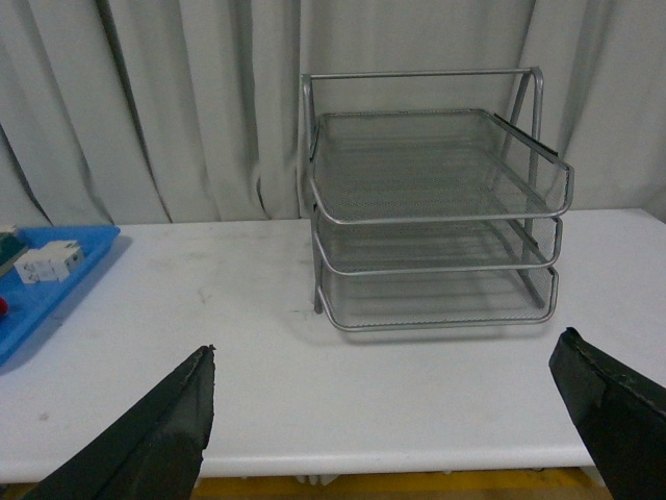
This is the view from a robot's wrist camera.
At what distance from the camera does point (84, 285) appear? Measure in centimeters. 60.1 cm.
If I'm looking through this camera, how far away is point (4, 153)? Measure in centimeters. 67.4 cm.
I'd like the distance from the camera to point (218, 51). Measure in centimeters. 57.9 cm.
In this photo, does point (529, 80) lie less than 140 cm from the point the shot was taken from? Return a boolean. True
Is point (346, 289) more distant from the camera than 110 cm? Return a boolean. False
